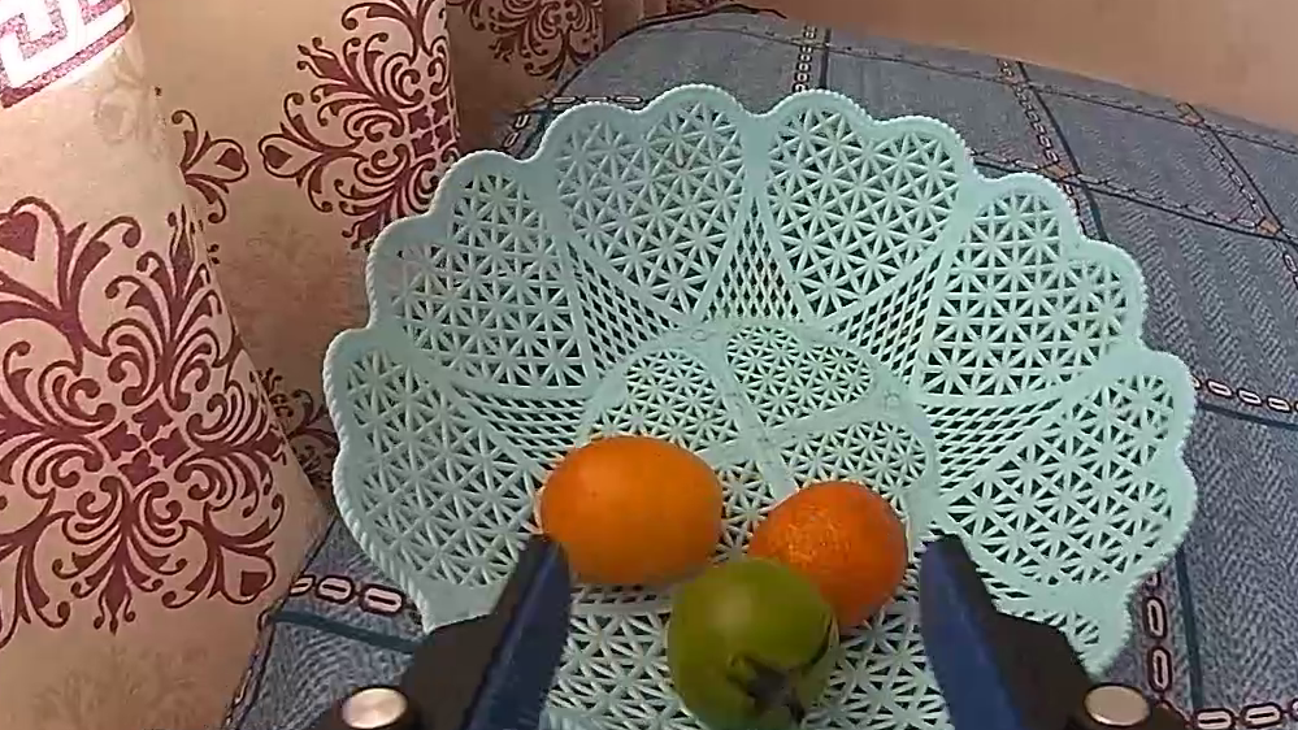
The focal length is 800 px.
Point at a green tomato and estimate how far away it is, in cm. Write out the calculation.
Position in the image: (750, 643)
Edges: (666, 634), (829, 660)
Apparent span = √((829 - 666)² + (660 - 634)²) = 165 px
Real span ≈ 3.2 cm
Distance = focal length × real span / apparent span = 800 × 3.2 / 165 = 15.5 cm
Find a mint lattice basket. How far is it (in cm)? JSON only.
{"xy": [786, 231], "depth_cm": 27.1}
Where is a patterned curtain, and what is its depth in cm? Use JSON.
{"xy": [96, 348], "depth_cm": 14.5}
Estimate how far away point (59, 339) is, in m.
0.136
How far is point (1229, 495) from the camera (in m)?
0.227
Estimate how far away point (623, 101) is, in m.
0.364
